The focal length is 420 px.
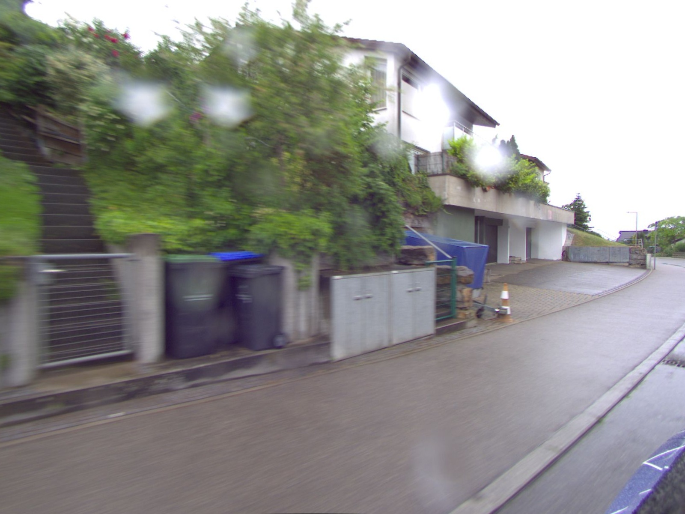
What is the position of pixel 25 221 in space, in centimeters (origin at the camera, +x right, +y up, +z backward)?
(-380, 41, -487)

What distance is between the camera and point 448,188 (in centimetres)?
1279

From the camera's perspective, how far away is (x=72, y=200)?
616cm

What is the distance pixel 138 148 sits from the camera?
6717 mm

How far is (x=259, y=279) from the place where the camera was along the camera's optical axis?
4559 millimetres

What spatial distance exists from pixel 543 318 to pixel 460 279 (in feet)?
7.86

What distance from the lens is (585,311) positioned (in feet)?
33.8

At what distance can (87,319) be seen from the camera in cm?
427

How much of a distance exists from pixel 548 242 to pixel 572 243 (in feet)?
5.32

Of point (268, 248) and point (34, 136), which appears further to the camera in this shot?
point (34, 136)

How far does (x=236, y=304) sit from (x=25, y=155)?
588cm

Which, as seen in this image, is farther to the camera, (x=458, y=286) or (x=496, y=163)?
(x=496, y=163)

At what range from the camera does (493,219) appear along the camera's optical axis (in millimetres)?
23425

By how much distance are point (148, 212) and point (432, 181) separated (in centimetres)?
924

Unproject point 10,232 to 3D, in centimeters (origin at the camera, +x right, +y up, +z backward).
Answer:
(-336, 24, -411)

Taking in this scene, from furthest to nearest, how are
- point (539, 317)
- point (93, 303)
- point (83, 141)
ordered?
point (539, 317) > point (83, 141) > point (93, 303)

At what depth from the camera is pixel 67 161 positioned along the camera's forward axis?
25.4 feet

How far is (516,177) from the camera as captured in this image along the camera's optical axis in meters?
16.2

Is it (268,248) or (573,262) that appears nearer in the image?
(268,248)

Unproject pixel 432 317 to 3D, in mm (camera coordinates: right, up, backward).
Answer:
(1419, -927, -6890)

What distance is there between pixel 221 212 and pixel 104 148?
11.3 ft

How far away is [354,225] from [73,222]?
3.95m

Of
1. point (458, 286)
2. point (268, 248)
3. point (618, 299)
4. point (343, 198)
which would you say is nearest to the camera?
point (268, 248)
